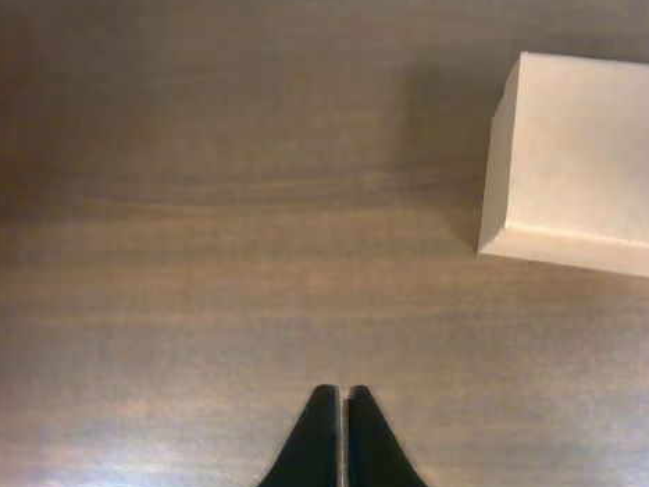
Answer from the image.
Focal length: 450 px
**Question:** Camera distance of pixel <300, 16>? Answer in a sentence.
**Answer:** The photo places pixel <300, 16> at a depth of 48.4 cm.

**Question:** Compare pixel <499, 152> with pixel <4, 381>: which one is closer to the camera? Answer in a sentence.
**Answer:** When pixel <499, 152> and pixel <4, 381> are compared by distance to the camera, the closer is pixel <499, 152>.

**Question:** How far does pixel <368, 248> sit from pixel <4, 381>? Answer in a sentence.
**Answer:** The distance separating pixel <4, 381> and pixel <368, 248> is roughly 35.4 cm.

**Question:** how about pixel <342, 395>, is it farther than 20 cm from the camera
Return a boolean.
**Answer:** true

